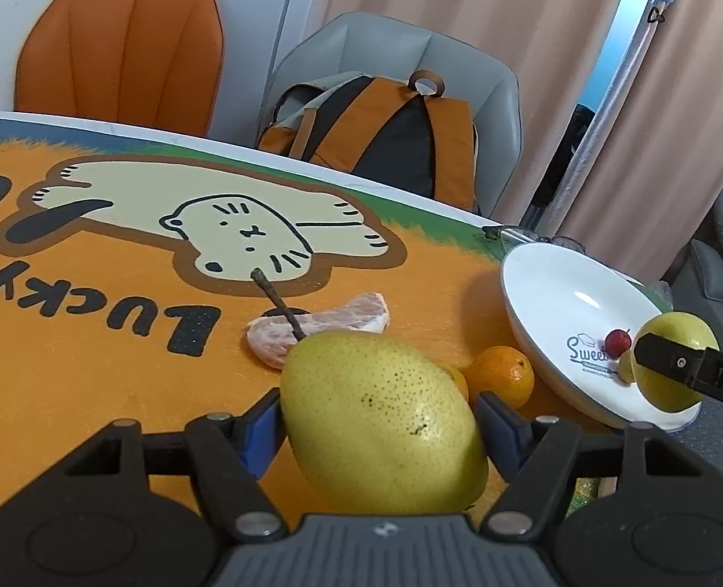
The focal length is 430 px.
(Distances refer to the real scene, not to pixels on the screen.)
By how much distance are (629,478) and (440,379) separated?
0.218ft

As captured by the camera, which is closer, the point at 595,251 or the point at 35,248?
the point at 35,248

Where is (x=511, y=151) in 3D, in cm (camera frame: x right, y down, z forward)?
(25.5, -24.5, 68.0)

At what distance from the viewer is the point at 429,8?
115.5 cm

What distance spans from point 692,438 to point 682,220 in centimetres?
176.8

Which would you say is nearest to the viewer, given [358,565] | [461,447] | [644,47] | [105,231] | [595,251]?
[358,565]

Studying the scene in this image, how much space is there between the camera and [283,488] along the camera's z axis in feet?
0.598

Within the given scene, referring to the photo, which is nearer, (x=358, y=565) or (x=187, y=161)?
(x=358, y=565)

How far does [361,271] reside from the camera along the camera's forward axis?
12.83 inches

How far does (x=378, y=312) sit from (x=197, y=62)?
2.615 ft

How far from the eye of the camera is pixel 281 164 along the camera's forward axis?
428mm

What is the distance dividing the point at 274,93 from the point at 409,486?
742 millimetres

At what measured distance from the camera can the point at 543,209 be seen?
164.2cm

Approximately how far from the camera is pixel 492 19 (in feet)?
3.786

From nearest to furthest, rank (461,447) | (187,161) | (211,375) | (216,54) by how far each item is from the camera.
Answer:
(461,447) < (211,375) < (187,161) < (216,54)

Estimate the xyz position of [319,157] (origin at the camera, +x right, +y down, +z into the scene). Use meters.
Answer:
(-0.064, -0.202, 0.616)

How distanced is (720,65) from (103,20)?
6.628 feet

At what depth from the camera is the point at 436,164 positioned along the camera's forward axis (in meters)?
0.637

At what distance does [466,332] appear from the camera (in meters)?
0.304

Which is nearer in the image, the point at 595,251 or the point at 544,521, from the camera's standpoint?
the point at 544,521

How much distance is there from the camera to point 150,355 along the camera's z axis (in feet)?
0.708

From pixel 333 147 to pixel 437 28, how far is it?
0.909 meters

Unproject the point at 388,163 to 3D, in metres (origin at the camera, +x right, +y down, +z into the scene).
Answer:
(0.040, -0.197, 0.631)
